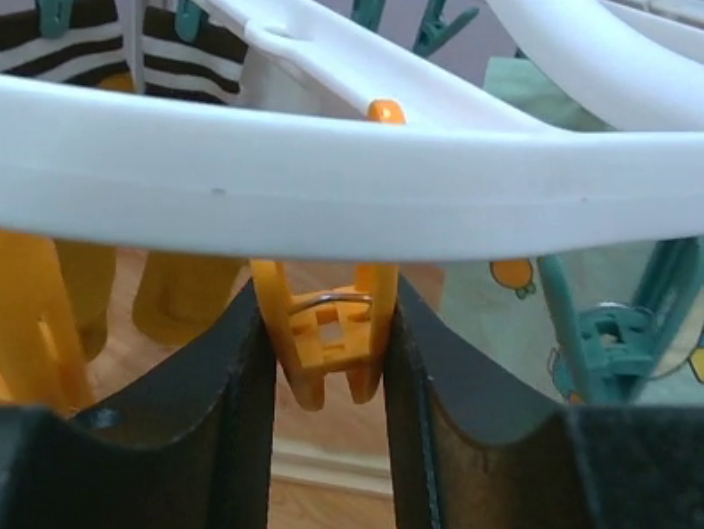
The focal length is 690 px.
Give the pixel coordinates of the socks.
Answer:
(68, 38)

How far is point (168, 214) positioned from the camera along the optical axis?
8.1 centimetres

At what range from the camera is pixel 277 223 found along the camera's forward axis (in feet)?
0.273

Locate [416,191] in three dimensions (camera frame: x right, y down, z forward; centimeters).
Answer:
(0.8, -0.9, 8.7)

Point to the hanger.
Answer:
(362,179)

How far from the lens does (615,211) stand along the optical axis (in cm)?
10.4

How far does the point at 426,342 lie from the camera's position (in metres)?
0.106

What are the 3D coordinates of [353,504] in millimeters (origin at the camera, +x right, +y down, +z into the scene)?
(1, 192, 574)

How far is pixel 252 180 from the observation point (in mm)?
80

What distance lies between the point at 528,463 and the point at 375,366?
84mm

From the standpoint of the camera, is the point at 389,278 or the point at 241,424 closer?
the point at 241,424

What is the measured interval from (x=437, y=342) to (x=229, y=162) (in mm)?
45

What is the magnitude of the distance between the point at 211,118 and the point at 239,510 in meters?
0.047

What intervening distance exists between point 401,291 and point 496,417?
5.7 cm

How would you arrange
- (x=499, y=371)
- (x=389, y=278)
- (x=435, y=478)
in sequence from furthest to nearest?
(x=389, y=278) → (x=499, y=371) → (x=435, y=478)

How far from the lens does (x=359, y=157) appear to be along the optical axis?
0.082m

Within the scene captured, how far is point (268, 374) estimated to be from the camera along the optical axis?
0.118m

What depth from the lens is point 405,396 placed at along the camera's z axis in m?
0.102

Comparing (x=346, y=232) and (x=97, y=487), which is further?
(x=346, y=232)
